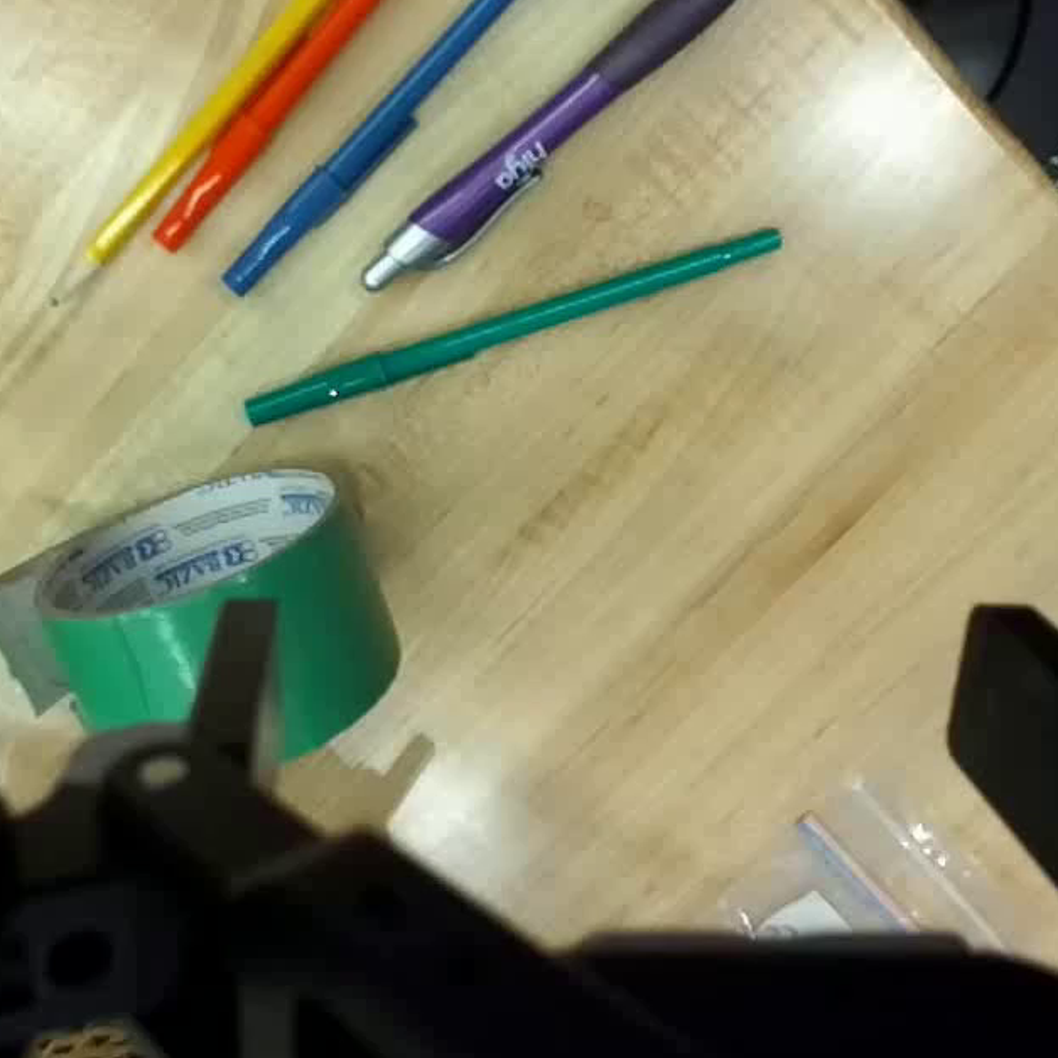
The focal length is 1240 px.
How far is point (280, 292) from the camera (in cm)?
33.3
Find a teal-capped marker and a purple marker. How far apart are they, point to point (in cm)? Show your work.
Teal-capped marker: at (388, 367), depth: about 33.7 cm
Purple marker: at (449, 223), depth: about 32.0 cm
Offset in the image plane: about 3.9 cm
Depth offset = 33.7 - 32.0 = 1.7 cm
Total distance = sqrt(offset in the image plane^2 + depth offset^2) = sqrt(3.9^2 + 1.7^2) = 4.3 cm
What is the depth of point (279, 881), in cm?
9.1
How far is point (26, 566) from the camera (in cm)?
33.3
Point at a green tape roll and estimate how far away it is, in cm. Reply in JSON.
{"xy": [97, 616], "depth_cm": 27.8}
